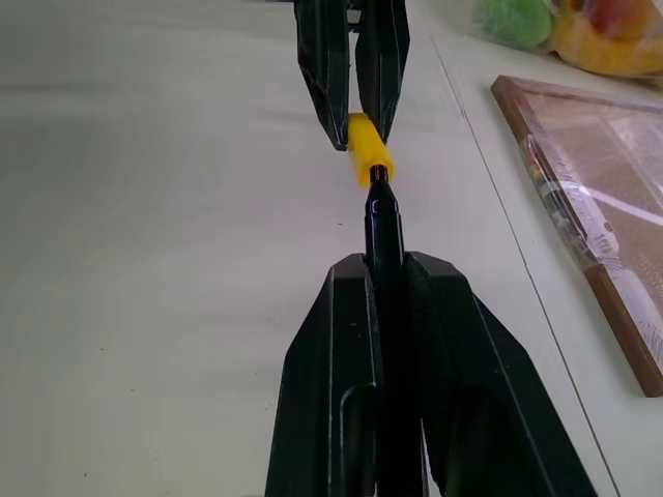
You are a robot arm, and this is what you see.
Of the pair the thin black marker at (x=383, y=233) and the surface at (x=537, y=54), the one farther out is the surface at (x=537, y=54).
